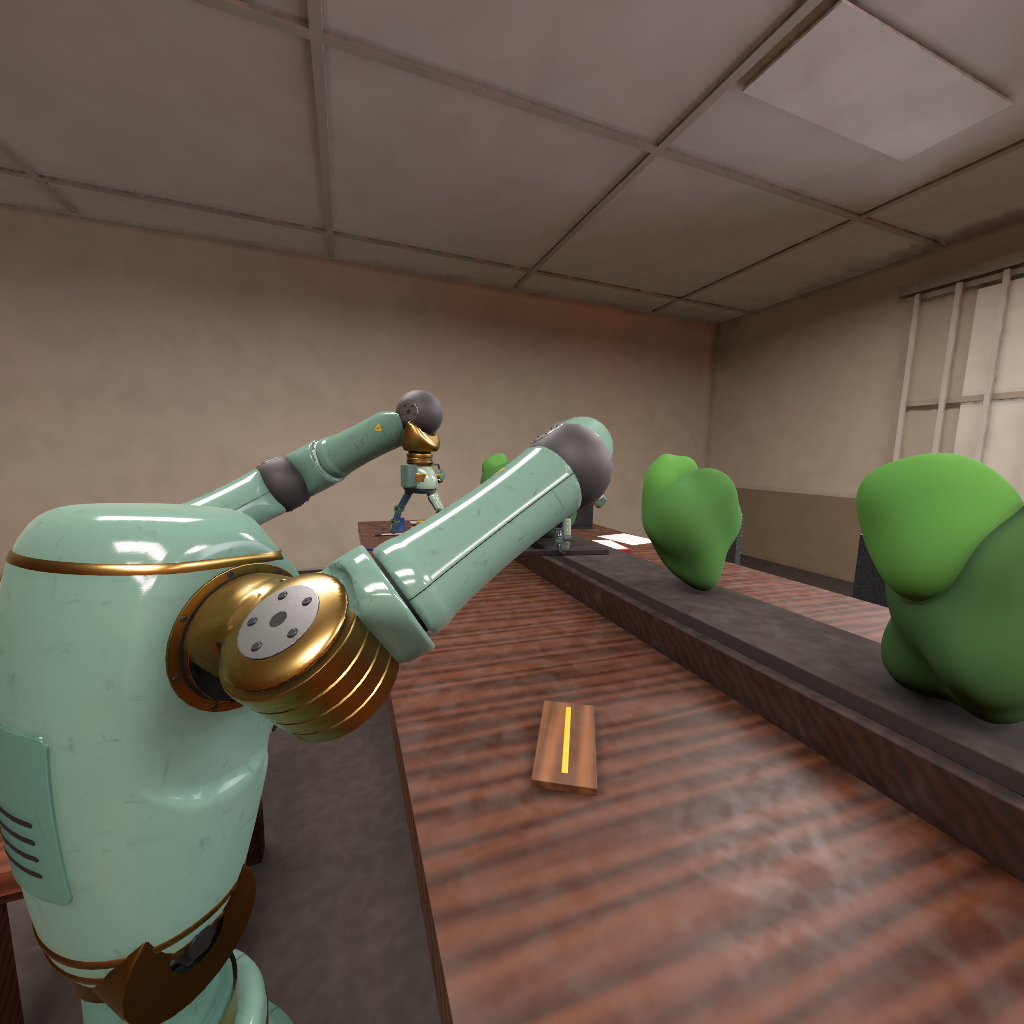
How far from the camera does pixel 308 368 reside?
4506mm

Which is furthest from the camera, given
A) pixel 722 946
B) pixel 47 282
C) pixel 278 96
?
pixel 47 282

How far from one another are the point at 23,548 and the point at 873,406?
5944 mm

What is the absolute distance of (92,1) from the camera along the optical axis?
6.337 feet

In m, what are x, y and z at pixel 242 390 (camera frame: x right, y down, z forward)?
(-2.701, -1.218, 4.322)

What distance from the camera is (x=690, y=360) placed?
6.235 meters

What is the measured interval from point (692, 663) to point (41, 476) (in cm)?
548.1

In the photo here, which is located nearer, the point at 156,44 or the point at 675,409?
the point at 156,44

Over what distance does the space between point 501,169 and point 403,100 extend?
787 mm

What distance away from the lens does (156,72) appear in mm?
2289

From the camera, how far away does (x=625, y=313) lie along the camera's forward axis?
575.9 cm

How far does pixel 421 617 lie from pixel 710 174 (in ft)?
12.835

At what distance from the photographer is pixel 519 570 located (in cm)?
191.0

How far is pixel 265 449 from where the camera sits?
14.631 feet

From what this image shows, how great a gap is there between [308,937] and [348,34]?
11.591ft

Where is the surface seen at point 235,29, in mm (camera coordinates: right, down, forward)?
(-1312, -2289, 2046)

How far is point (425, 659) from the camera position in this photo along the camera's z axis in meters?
1.063

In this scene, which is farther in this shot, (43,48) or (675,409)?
(675,409)

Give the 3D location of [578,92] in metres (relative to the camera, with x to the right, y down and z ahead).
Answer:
(0.363, -2.293, 2.357)

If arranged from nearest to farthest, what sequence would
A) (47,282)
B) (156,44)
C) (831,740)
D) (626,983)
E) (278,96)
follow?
(626,983) → (831,740) → (156,44) → (278,96) → (47,282)

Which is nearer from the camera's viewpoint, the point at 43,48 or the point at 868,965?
the point at 868,965

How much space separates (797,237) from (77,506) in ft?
16.849

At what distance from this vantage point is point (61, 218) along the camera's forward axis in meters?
3.694
